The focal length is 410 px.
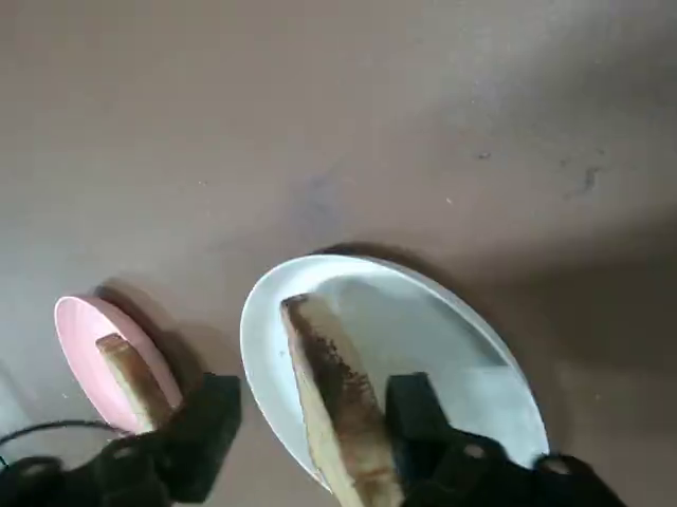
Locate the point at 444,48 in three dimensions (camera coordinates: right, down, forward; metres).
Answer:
(0.039, -0.079, 0.153)

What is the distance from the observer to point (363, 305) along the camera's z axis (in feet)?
0.712

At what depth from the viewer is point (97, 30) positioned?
25.9 cm

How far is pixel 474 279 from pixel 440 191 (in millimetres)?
42

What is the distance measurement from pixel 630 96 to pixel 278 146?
0.152 metres

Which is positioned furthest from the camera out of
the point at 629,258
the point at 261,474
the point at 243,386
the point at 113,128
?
the point at 261,474

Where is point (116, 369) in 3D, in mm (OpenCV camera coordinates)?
(-180, 89, 326)

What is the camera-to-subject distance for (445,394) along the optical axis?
0.687 feet

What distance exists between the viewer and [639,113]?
12.9 cm

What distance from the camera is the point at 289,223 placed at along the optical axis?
23.1 cm

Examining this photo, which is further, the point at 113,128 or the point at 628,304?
the point at 113,128

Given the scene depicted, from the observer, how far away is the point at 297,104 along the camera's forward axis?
7.79 inches

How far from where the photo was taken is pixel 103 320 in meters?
0.417

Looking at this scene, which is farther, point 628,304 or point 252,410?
point 252,410

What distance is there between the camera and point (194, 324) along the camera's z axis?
33.4 cm

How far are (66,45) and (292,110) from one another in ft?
0.665

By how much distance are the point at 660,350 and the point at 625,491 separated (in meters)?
0.076
